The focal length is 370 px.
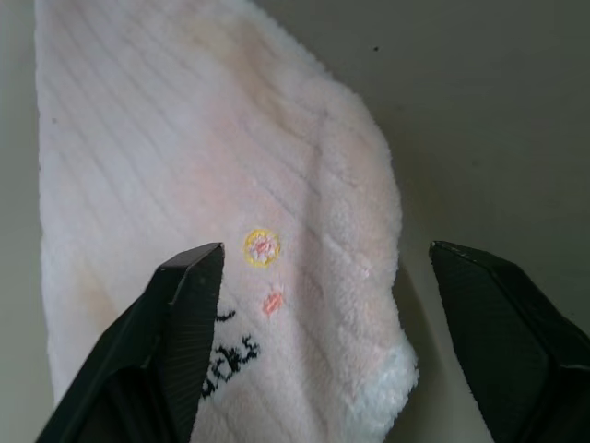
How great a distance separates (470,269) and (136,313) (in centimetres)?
6.9

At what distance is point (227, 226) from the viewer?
0.134m

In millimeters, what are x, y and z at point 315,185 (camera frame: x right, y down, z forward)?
(7, -13, 125)

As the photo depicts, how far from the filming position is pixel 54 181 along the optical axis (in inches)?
6.60

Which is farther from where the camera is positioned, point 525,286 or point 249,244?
point 249,244

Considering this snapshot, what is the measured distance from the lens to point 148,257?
0.139m

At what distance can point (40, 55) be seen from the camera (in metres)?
0.218

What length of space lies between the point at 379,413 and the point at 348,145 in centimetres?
7.9

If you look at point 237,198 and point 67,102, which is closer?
point 237,198

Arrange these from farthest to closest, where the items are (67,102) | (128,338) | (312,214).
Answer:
(67,102), (312,214), (128,338)

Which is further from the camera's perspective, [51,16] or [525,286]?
[51,16]

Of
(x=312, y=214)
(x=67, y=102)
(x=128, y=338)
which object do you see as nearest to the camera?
(x=128, y=338)

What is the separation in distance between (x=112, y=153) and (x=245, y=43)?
0.267 ft

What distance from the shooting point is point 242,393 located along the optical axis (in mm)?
109

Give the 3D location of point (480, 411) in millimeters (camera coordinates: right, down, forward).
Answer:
(39, 39, 75)

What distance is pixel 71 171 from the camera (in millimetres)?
168

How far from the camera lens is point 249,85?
0.162 meters

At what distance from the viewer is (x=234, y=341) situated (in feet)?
0.380

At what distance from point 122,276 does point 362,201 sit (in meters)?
0.097

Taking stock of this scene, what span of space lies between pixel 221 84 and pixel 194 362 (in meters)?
0.132

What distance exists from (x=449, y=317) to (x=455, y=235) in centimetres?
3.0

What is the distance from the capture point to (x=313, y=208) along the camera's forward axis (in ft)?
0.402

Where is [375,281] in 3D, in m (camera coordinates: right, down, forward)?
(0.021, 0.015, 0.093)
